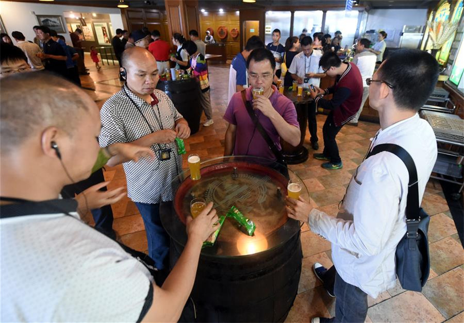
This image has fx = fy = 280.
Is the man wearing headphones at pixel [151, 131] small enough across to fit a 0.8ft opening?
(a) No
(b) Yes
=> a
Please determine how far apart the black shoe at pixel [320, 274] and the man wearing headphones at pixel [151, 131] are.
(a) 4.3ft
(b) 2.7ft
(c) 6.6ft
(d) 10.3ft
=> a
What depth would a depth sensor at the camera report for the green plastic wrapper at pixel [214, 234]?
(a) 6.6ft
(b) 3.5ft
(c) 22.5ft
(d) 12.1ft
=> b
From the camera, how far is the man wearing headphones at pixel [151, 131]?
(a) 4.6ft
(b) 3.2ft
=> a
